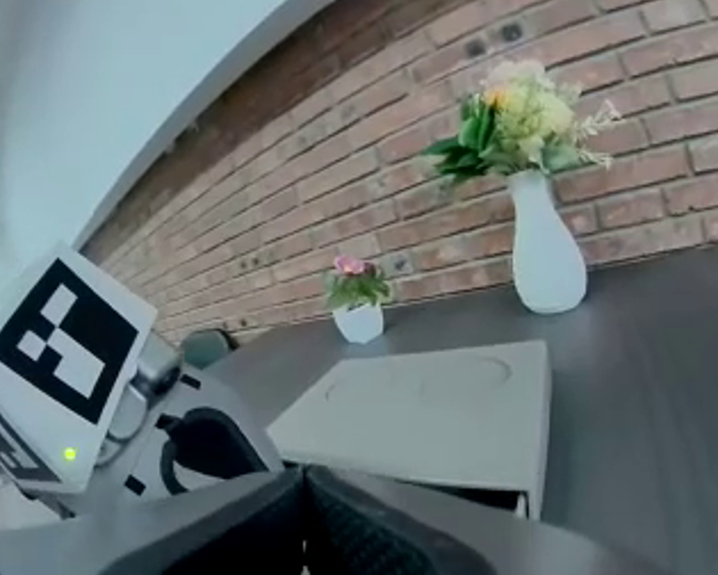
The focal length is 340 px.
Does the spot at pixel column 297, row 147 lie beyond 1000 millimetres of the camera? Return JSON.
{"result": false}
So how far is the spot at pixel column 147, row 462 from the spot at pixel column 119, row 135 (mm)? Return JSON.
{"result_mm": 1232}
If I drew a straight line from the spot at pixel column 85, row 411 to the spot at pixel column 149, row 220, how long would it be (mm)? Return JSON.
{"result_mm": 1343}
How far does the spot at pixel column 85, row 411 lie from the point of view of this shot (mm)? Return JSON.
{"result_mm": 104}
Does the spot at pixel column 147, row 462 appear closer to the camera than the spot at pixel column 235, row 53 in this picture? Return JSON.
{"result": true}
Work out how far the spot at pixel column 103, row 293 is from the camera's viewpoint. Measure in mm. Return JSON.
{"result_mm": 128}
